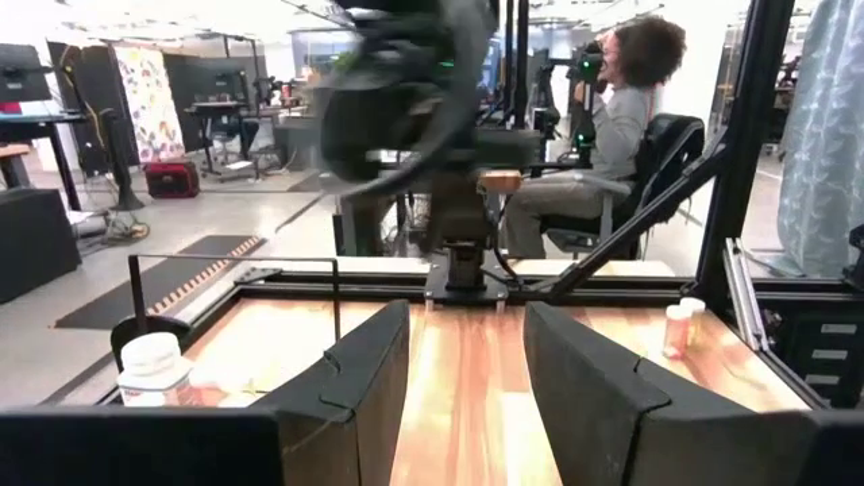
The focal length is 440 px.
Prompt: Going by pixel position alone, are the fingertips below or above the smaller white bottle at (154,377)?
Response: above

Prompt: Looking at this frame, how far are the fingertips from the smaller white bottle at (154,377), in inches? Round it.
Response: 14 inches

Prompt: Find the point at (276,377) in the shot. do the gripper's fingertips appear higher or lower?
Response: higher

